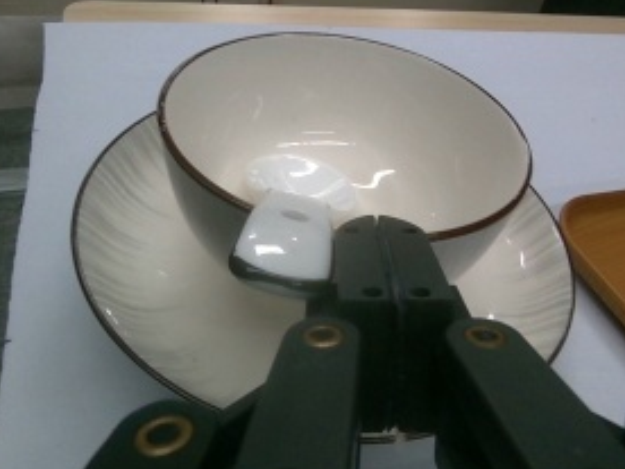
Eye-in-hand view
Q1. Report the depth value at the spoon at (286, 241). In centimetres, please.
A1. 9.4 centimetres.

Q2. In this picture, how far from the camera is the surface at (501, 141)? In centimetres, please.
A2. Somewhere near 16.3 centimetres.

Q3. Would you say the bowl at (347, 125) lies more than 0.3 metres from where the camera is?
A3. No

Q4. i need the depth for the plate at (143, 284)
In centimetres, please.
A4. Roughly 16.9 centimetres.

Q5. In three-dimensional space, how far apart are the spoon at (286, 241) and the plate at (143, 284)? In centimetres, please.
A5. I'd say 9.3 centimetres.

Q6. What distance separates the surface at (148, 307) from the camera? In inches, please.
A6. That's 6.4 inches.

